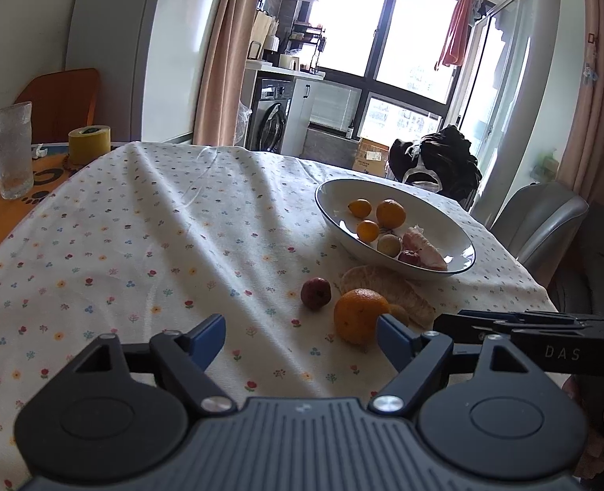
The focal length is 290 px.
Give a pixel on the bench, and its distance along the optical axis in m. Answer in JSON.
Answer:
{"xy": [148, 230], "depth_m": 0.269}

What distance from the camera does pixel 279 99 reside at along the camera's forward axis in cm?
183.6

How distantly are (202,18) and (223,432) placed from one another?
49.90 inches

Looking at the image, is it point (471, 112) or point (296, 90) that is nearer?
point (471, 112)

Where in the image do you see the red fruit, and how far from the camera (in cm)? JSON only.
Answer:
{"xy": [316, 294], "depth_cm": 22.9}

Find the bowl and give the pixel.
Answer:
(455,267)

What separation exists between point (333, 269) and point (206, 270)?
122 mm

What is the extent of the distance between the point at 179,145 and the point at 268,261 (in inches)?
14.31

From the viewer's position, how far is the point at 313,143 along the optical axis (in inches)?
111.56

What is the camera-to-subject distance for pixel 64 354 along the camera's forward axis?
0.14m

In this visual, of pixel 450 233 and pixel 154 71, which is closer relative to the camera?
pixel 450 233

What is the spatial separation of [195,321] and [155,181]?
0.735 ft

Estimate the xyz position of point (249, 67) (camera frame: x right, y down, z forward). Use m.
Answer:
(-0.289, -0.981, 1.388)

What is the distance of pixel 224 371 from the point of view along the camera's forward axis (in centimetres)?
17.1

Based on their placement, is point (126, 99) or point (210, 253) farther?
point (126, 99)

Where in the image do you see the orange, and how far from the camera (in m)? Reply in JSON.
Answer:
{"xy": [359, 316], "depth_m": 0.197}

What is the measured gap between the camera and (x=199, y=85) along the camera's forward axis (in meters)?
1.04

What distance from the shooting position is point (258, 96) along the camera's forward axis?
1557mm

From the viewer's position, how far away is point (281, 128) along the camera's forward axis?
2045 mm

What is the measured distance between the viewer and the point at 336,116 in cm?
276.6

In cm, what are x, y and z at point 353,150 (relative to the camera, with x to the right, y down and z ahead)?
(49.9, -92.0, 271.4)
